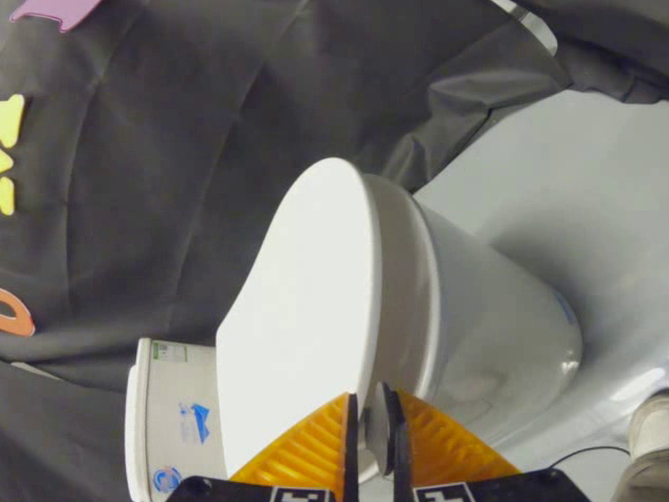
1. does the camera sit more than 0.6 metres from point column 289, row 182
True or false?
True
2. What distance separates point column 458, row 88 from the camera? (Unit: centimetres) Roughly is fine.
Estimated at 71 centimetres.
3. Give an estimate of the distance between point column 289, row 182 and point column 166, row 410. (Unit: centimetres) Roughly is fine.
I get 72 centimetres.
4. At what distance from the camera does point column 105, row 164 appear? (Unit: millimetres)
Approximately 727 millimetres.
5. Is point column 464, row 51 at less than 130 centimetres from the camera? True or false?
True
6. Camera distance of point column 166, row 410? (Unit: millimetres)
458 millimetres from the camera.
